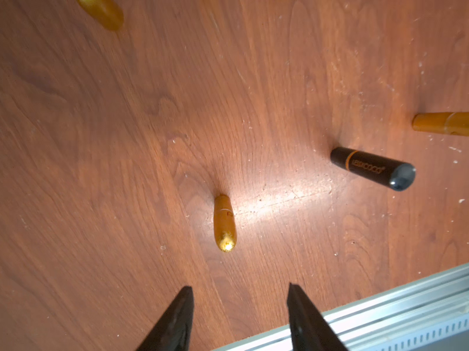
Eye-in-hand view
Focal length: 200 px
From the end effector fingertips to the aluminium rail at pixel (x=421, y=291) it is 35.4 cm.
The Euclidean distance from the gripper fingertips to the black lipstick at pixel (x=373, y=168) is 13.5 cm.
In the gripper's forward direction, the gap from the tips to the gold lipstick at pixel (x=224, y=223) measures 6.7 cm.
Aligning the TCP with the gold lipstick at pixel (x=224, y=223) requires a shift to the left.
